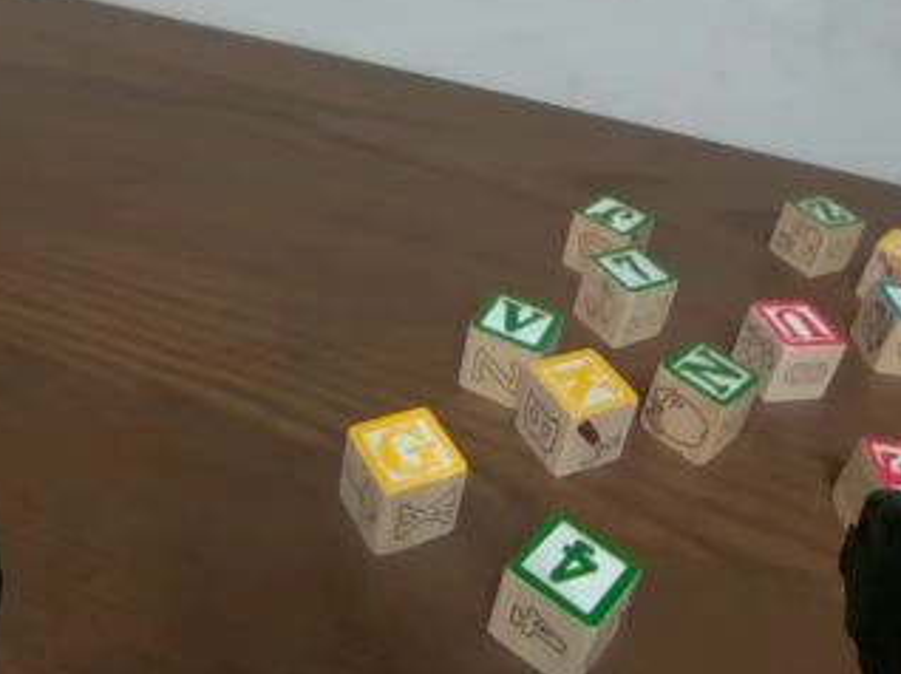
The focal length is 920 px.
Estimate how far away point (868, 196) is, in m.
0.56
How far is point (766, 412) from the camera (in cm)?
37.8
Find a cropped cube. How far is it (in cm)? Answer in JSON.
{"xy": [573, 417], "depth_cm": 31.6}
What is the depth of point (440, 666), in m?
0.26
